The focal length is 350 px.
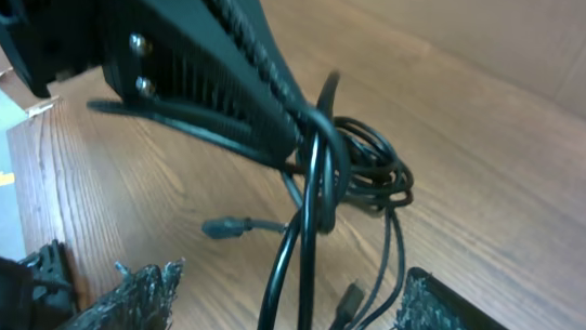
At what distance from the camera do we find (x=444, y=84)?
0.611m

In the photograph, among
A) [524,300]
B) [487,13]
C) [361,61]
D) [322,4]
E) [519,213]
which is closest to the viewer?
[524,300]

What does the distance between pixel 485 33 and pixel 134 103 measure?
615mm

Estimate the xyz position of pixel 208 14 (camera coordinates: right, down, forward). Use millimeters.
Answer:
(-27, -47, 108)

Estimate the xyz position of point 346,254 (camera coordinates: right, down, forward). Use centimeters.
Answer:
(7.0, 11.8, 46.7)

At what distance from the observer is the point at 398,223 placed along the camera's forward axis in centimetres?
47.8

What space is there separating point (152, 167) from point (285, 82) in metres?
0.568

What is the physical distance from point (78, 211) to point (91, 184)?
0.181ft

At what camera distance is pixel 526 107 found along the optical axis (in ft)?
1.806

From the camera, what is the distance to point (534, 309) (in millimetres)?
391

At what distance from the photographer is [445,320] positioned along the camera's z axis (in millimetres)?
71

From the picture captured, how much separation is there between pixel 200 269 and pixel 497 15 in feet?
1.945

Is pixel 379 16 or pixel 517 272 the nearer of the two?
pixel 517 272

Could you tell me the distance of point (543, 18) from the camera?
0.494 m

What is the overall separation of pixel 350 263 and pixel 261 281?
119 mm

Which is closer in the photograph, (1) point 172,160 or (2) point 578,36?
(2) point 578,36

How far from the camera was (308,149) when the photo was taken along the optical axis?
121 mm

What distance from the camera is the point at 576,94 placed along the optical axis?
51.5 cm

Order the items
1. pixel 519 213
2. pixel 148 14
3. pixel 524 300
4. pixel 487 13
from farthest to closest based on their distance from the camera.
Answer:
pixel 487 13
pixel 519 213
pixel 524 300
pixel 148 14

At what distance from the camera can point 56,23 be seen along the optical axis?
0.108 m

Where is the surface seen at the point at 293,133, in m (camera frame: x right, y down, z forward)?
(0.000, -0.010, 0.117)

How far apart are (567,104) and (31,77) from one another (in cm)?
66.0

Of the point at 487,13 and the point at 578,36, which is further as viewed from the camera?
the point at 487,13
